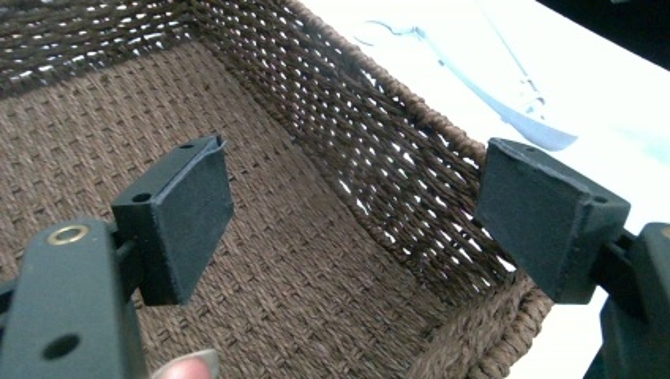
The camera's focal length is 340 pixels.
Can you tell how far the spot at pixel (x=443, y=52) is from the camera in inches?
16.9
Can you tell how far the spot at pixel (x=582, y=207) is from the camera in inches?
2.8
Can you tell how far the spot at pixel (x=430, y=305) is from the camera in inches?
9.3
